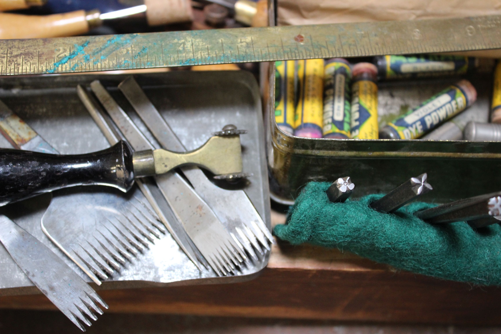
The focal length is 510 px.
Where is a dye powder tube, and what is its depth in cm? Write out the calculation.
Position in the image: (431, 112)
Edges: (380, 137), (474, 88)
Span in the image = √((474 − 380)² + (137 − 88)²) = 106 px
Actual span ≈ 6.2 cm
Distance = focal length × actual span ÷ span in the image = 510 × 6.2 ÷ 106 = 29.8 cm
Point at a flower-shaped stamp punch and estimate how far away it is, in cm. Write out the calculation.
Position in the image: (340, 189)
Edges: (328, 199), (350, 180)
Span in the image = √((350 − 328)² + (199 − 180)²) = 29 px
Actual span ≈ 1.3 cm
Distance = focal length × actual span ÷ span in the image = 510 × 1.3 ÷ 29 = 22.9 cm
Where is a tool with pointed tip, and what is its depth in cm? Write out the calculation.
Position in the image: (182, 197)
Edges: (94, 81), (235, 269)
Span in the image = √((235 − 94)² + (269 − 81)²) = 235 px
Actual span ≈ 12.0 cm
Distance = focal length × actual span ÷ span in the image = 510 × 12.0 ÷ 235 = 26.0 cm
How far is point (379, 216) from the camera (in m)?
0.236
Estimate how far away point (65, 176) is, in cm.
25.6
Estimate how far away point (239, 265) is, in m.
0.258
